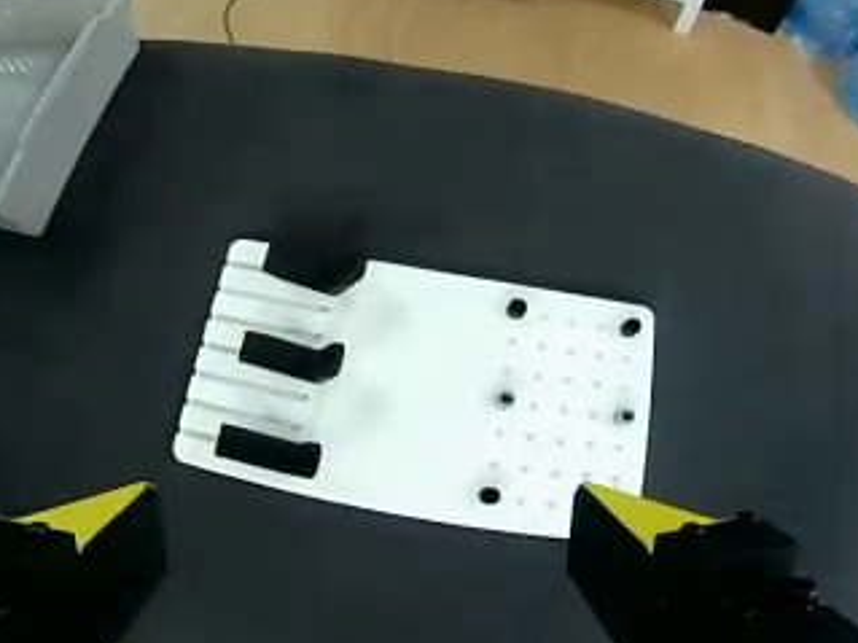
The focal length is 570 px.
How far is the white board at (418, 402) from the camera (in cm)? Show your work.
True size ≈ 15.5 cm
Endpoints: (400, 513), (440, 274)
Size in the image = √((440 - 400)² + (513 - 274)²) = 242 px
Distance = focal length × true size / size in the image = 570 × 15.5 / 242 = 36.5 cm
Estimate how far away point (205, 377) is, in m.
0.354
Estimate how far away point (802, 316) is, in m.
0.358
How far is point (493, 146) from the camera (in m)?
0.419
